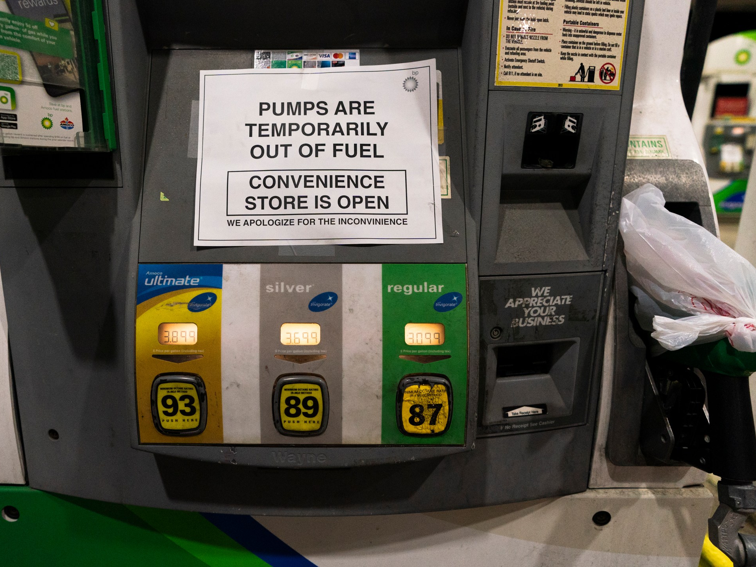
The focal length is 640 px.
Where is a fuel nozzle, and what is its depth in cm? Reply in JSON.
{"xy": [733, 475], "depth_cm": 72.2}
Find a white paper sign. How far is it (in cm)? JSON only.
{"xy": [319, 156], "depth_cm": 75.6}
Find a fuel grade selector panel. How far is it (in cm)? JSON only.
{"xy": [302, 354], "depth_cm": 71.9}
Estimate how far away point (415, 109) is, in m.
0.77
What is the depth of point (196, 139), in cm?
77.8
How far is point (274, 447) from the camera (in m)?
0.73
